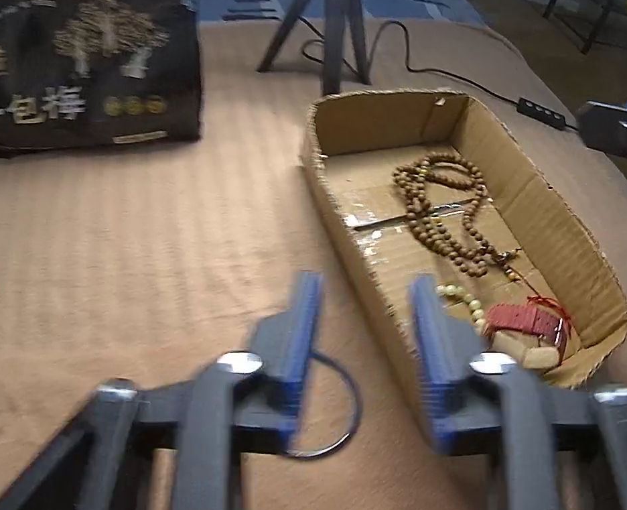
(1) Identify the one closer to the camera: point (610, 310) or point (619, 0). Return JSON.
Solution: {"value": "point (610, 310)"}
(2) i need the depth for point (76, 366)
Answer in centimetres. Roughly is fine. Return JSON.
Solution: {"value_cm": 23}
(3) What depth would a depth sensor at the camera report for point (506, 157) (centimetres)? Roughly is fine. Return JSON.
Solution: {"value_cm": 32}
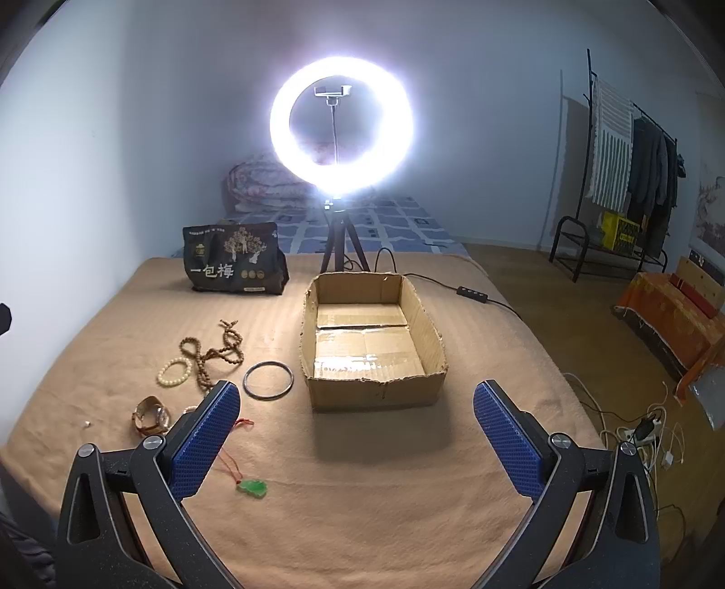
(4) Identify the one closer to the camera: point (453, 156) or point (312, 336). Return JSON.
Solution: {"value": "point (312, 336)"}
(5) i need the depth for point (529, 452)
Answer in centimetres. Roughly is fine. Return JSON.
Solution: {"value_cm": 6}
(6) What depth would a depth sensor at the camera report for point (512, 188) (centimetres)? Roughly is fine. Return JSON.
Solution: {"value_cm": 166}
